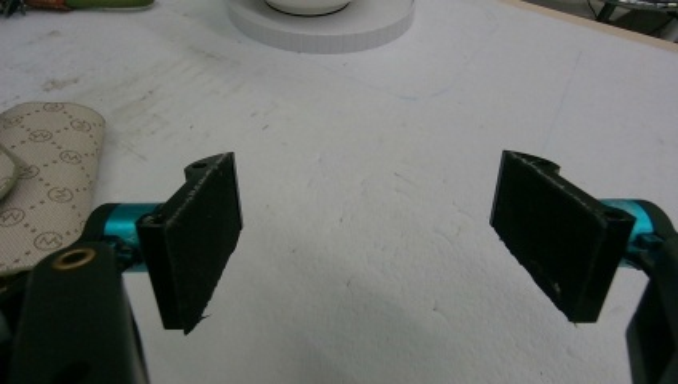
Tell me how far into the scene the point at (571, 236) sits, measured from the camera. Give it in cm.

8 cm from the camera.

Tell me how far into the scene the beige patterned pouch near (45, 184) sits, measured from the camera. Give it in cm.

15 cm from the camera.

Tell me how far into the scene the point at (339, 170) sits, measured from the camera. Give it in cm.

19 cm from the camera.

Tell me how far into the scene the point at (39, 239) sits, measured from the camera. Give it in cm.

13 cm from the camera.

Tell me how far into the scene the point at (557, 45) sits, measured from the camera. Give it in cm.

29 cm from the camera.

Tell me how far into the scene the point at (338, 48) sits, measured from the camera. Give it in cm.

26 cm from the camera.

